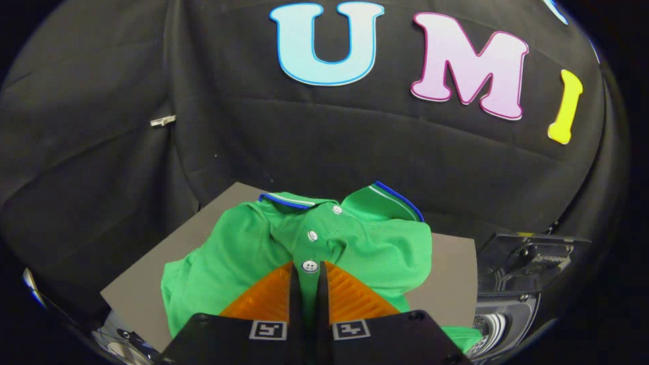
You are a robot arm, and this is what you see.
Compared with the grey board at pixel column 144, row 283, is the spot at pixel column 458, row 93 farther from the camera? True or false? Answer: True
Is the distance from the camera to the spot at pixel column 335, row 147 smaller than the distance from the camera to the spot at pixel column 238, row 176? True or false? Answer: True
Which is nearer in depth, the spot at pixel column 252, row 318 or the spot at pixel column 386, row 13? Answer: The spot at pixel column 252, row 318
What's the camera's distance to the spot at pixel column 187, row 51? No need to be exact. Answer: 0.59 metres
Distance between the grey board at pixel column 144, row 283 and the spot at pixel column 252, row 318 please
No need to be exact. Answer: 0.22 metres
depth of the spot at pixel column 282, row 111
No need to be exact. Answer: 0.69 metres
